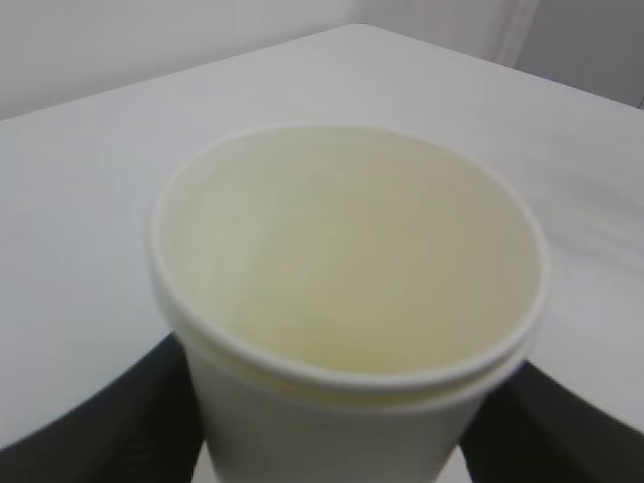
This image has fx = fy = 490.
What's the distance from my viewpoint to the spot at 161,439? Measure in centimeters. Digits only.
8.8
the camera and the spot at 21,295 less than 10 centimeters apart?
No.
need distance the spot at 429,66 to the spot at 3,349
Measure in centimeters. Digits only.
58.0
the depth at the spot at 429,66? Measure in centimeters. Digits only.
64.6
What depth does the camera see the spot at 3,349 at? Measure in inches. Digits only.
7.7
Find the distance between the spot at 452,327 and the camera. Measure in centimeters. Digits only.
11.1
